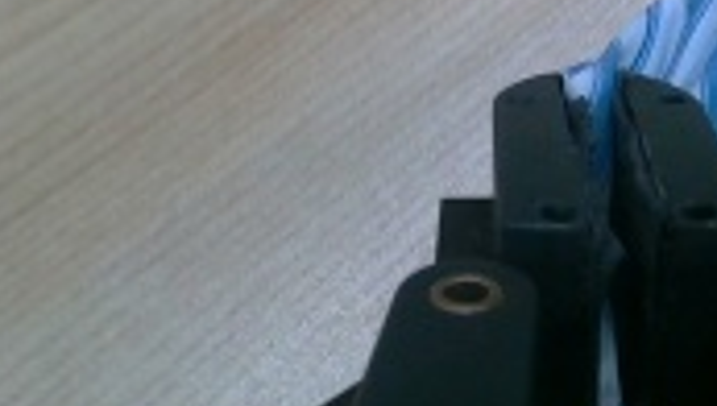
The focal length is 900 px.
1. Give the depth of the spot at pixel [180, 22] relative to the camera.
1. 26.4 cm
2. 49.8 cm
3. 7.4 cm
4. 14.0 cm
4
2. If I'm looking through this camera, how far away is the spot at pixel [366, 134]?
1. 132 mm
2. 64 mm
1
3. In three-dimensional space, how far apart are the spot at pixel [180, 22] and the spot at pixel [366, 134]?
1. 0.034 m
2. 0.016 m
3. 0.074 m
1
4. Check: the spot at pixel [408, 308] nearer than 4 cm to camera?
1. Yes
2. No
2
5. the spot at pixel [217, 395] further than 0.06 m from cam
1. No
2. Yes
2
